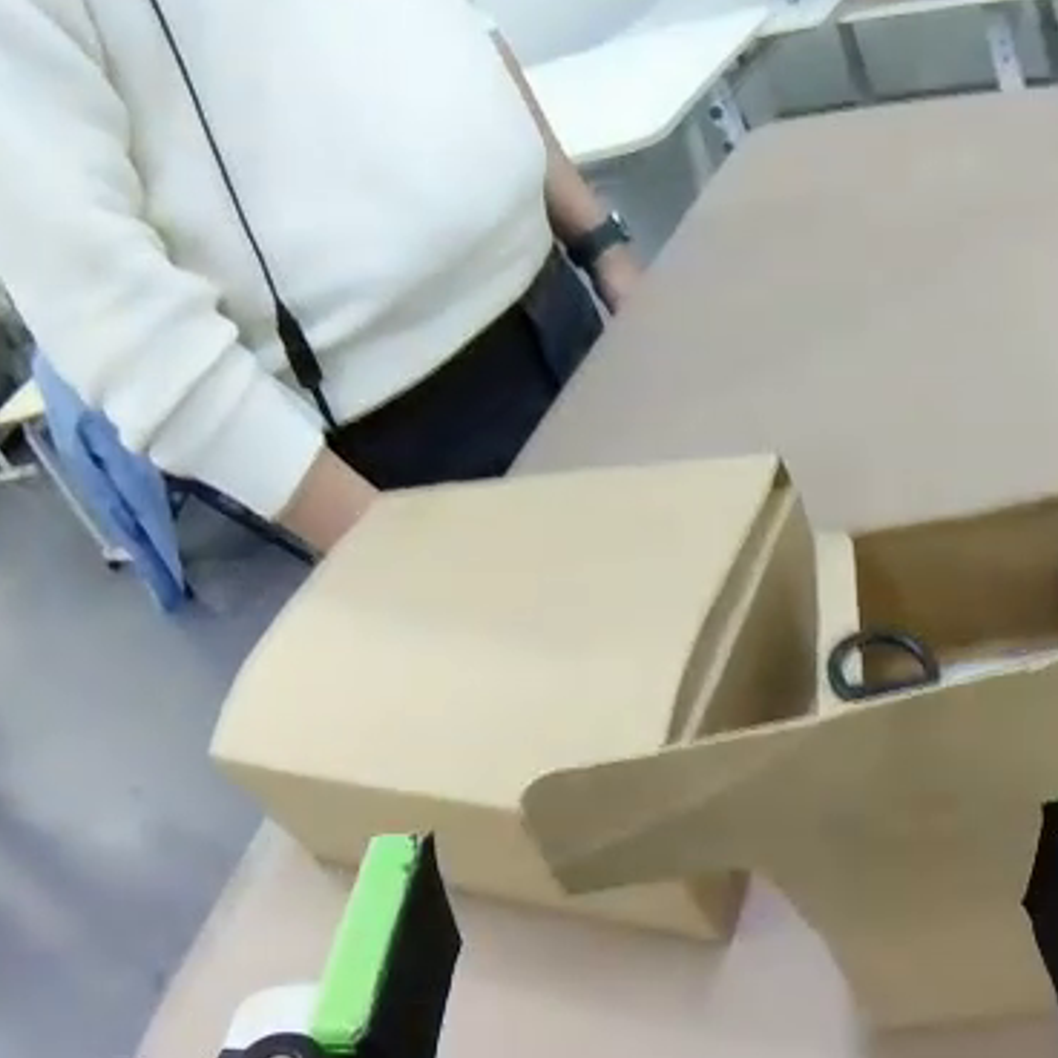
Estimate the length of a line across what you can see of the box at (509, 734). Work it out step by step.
Real span ≈ 19.4 cm
Edges: (478, 890), (563, 476)
Apparent span = √((563 - 478)² + (890 - 476)²) = 423 px
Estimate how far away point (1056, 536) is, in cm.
41.0
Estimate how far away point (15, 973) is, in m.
1.620
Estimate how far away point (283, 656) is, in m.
0.472
